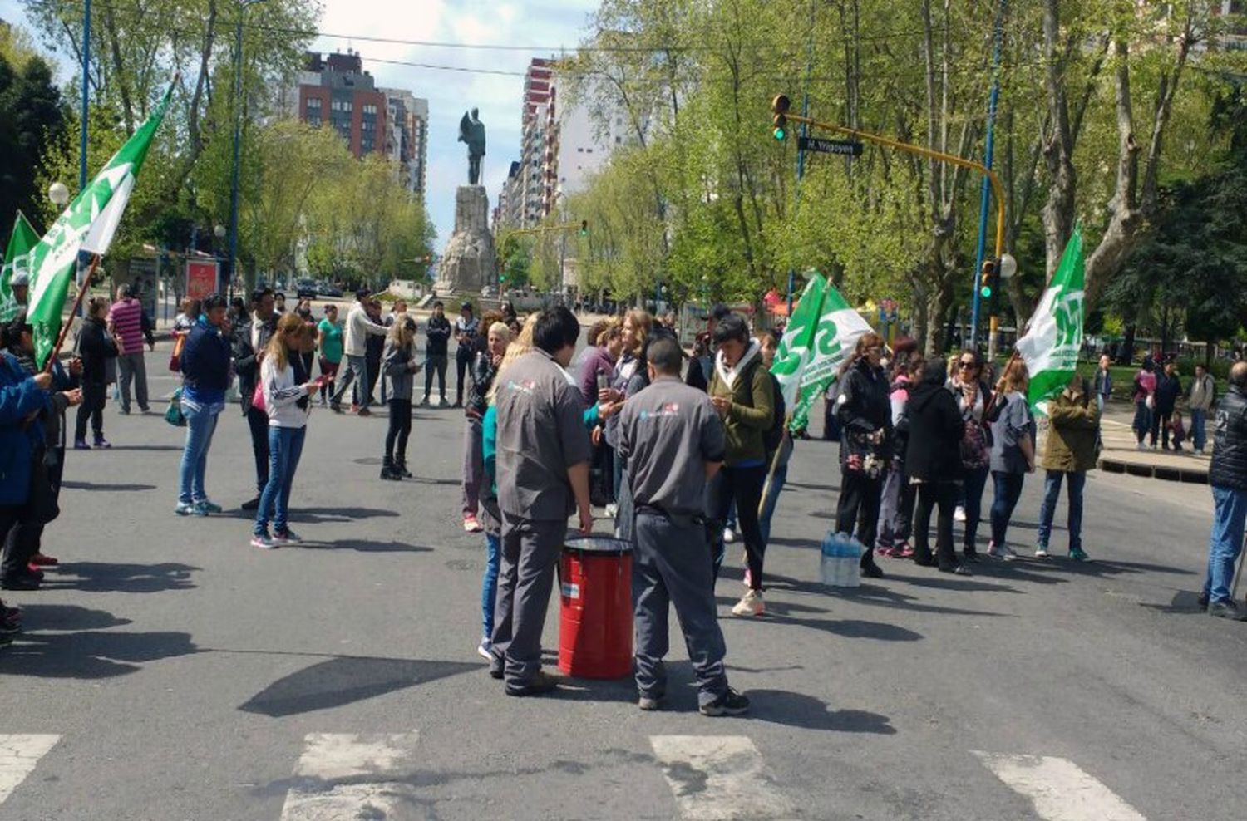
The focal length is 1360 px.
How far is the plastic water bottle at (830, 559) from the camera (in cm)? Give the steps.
Edges: (833, 533), (828, 586)
Real span ≈ 38.2 cm
Span in the image = √((833 − 828)² + (586 − 533)²) = 53 px
Depth = focal length × real span ÷ span in the image = 1360 × 38.2 ÷ 53 = 980.2 cm
